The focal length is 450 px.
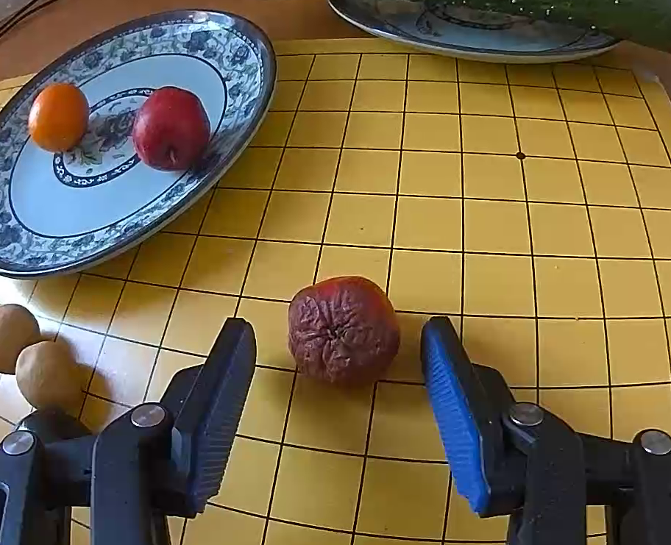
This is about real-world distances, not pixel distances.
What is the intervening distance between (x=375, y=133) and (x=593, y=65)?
0.121 m

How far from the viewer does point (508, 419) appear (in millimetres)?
78

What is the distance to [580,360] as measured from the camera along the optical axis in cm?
12.0

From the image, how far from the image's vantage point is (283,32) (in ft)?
0.741

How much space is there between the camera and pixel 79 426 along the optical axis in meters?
0.114

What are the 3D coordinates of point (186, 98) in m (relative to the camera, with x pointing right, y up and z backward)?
(-0.056, 0.063, -0.152)

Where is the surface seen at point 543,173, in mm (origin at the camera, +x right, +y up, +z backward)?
(78, 35, -154)

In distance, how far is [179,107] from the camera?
0.492ft

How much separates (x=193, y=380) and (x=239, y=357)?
16 mm

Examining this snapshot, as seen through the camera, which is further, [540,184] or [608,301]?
[540,184]

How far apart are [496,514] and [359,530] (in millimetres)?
53

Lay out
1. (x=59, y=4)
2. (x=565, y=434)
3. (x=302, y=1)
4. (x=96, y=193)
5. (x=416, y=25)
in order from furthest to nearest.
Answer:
(x=59, y=4), (x=302, y=1), (x=416, y=25), (x=96, y=193), (x=565, y=434)

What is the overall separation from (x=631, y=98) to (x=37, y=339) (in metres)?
0.269

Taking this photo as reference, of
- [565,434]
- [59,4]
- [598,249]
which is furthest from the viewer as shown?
[59,4]

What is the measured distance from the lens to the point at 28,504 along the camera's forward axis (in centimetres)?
5.3

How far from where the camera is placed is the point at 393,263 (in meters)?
0.145

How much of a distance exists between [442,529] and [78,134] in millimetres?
213

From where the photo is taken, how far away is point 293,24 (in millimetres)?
229

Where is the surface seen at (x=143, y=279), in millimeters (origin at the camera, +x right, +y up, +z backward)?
(-69, -4, -154)

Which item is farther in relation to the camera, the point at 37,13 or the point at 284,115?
the point at 37,13

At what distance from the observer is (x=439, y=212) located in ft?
0.499

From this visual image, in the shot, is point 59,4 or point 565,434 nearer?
point 565,434

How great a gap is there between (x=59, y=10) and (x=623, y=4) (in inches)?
18.20
